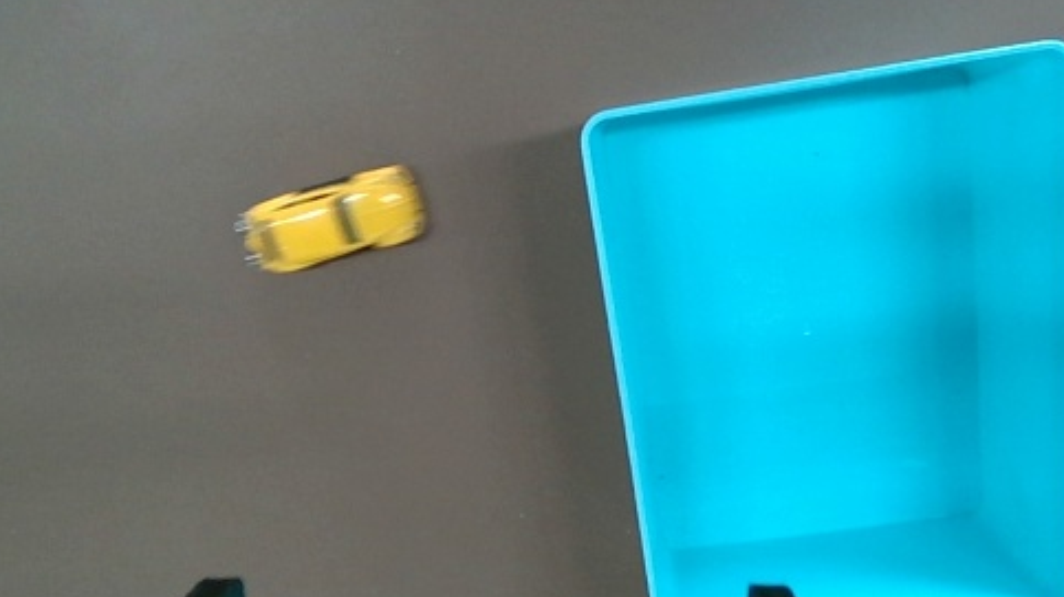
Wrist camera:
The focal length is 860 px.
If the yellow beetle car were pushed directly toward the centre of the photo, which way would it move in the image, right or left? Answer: Right.
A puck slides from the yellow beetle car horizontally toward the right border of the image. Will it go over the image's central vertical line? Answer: Yes.
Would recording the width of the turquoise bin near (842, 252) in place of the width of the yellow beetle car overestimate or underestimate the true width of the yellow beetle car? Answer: Overestimate.
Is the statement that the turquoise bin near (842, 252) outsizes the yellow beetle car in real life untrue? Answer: No.
